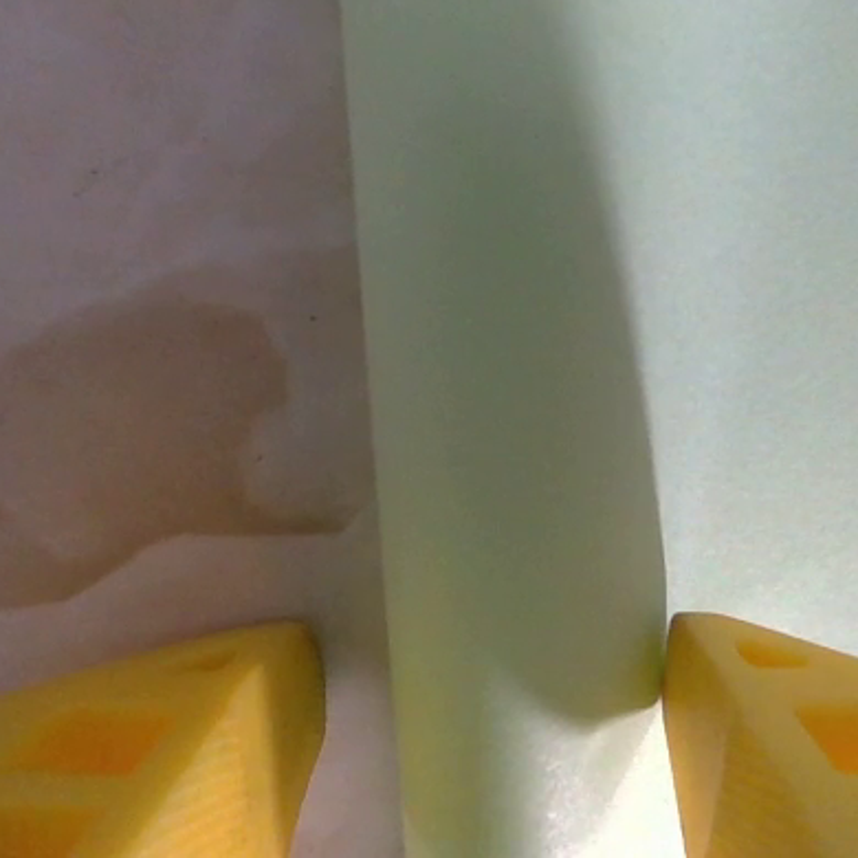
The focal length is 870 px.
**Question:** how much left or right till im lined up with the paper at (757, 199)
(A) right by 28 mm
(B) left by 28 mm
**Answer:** A

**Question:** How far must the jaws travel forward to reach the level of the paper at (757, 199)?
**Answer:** 19 mm

